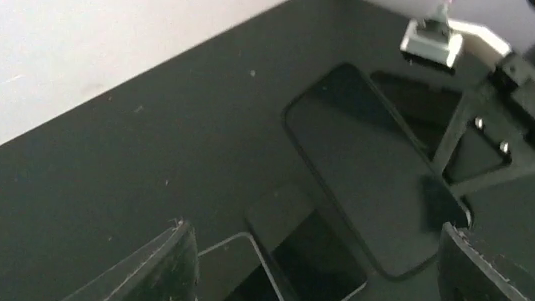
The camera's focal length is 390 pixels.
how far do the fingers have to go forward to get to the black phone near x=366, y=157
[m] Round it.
0.16 m.

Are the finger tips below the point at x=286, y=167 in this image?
Yes.

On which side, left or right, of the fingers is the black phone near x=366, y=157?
Right.

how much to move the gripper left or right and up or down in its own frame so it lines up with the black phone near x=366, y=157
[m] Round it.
Right 0.03 m, down 0.07 m.

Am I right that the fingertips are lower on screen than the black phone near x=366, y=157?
Yes.

